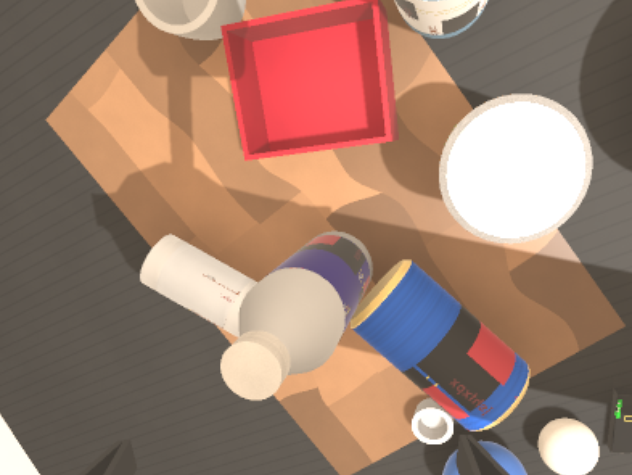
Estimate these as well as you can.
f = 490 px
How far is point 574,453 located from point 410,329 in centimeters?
16 cm.

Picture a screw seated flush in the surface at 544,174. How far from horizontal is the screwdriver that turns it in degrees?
90°.

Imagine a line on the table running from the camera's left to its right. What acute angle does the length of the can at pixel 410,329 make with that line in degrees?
39°.

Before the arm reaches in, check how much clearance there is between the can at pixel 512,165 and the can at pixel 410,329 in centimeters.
5 cm.

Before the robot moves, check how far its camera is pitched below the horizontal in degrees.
71°.

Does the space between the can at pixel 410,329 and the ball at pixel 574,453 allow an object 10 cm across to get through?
Nope.

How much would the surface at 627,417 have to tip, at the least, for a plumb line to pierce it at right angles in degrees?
0°.

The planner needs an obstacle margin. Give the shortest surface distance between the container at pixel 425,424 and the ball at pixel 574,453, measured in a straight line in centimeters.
6 cm.

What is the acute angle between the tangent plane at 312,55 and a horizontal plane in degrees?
0°.

